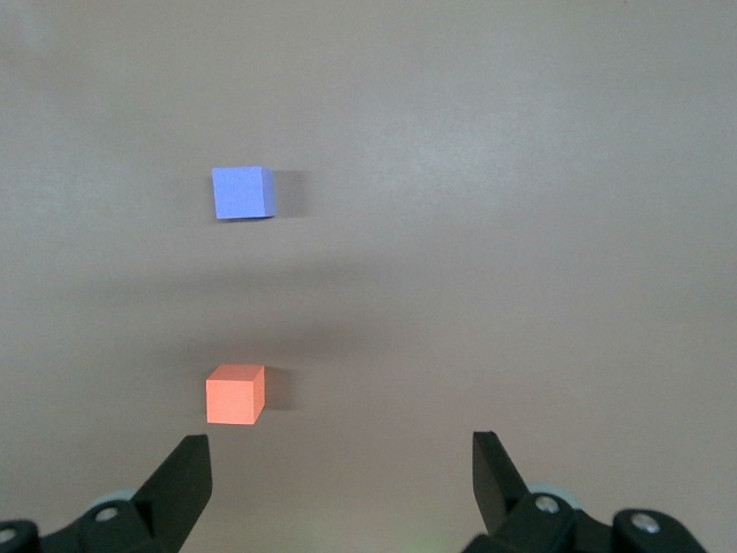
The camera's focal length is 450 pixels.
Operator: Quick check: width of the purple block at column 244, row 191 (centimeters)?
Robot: 7.6 centimeters.
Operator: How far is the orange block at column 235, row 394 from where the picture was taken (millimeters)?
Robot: 573 millimeters.
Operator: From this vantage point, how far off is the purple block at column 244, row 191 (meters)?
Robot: 0.530 meters.
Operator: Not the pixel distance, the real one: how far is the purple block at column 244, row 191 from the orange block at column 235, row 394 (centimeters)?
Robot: 25.7 centimeters.
